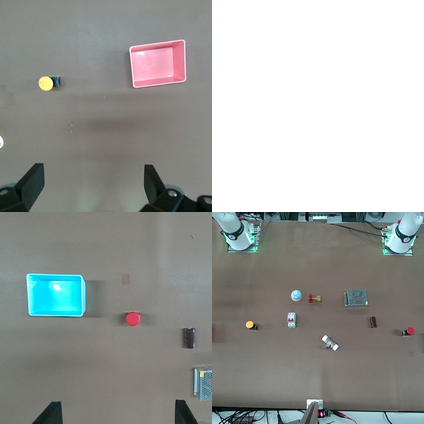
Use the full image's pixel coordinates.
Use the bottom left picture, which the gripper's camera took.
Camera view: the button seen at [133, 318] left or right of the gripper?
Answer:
right
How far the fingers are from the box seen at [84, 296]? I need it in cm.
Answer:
44.0 centimetres
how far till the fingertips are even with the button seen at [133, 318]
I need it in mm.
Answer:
366 millimetres
